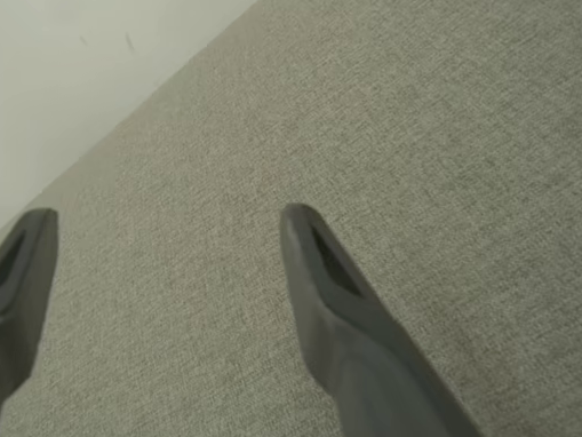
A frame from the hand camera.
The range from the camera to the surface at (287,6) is 0.351m.
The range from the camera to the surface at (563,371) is 0.153m.
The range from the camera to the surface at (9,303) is 0.079m.
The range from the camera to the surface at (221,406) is 0.199m.
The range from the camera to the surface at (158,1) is 0.530m.
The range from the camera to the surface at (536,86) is 0.201m.
